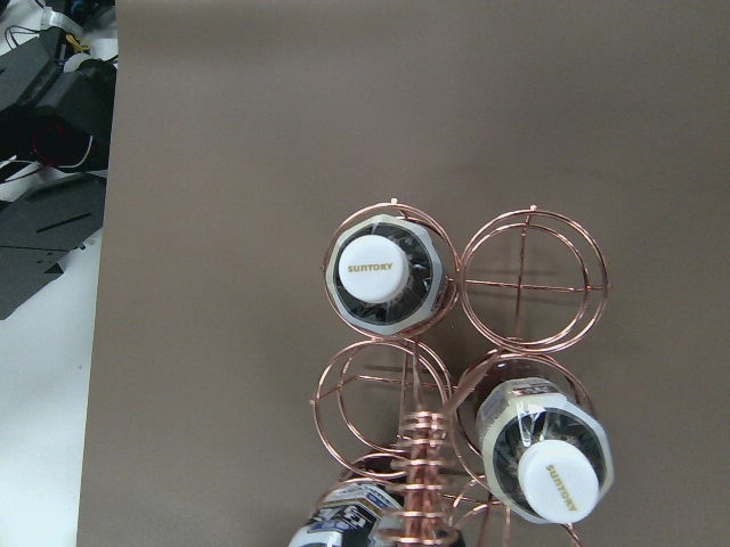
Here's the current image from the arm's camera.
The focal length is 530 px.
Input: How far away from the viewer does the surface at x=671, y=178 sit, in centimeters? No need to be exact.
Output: 42 cm or so.
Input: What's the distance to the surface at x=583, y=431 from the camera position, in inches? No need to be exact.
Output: I'd estimate 10 in.
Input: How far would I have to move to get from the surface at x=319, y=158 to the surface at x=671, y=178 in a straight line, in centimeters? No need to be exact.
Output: Best guess: 29 cm.
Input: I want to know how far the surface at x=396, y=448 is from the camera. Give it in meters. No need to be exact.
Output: 0.45 m.
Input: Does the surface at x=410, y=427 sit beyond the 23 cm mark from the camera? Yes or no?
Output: Yes
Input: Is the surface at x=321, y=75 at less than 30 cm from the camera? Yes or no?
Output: No
